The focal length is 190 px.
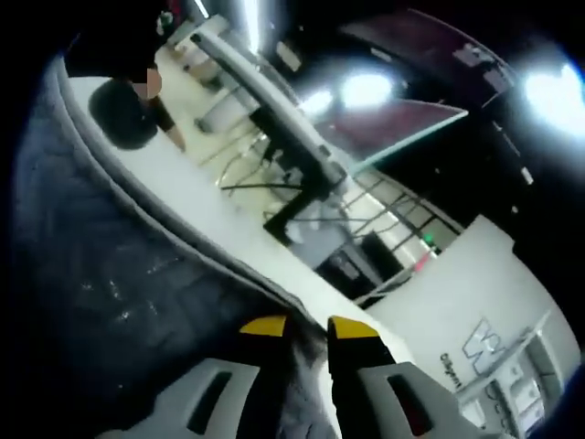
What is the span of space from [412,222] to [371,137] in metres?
3.84

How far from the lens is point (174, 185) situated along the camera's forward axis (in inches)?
5.73

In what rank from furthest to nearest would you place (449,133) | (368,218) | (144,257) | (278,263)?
(368,218) → (449,133) → (278,263) → (144,257)

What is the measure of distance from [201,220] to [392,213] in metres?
4.22

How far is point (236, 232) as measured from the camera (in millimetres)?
200

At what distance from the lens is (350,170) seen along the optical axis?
0.23 meters

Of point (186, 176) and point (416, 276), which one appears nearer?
point (186, 176)

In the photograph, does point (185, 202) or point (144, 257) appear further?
point (185, 202)

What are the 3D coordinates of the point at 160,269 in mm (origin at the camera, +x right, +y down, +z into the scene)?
(-81, 23, 85)

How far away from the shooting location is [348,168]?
0.23 meters

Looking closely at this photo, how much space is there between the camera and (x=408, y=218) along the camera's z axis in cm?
360.6

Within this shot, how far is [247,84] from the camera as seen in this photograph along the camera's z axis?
0.15 meters

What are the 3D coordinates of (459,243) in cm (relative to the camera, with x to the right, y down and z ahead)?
(214.7, 21.8, 206.7)

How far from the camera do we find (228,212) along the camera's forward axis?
21.2 centimetres

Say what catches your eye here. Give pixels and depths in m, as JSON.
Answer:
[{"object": "white counter", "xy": [183, 197], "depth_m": 0.151}]

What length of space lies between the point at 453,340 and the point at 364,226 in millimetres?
3001

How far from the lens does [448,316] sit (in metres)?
1.74

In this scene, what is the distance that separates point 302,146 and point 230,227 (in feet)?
0.39
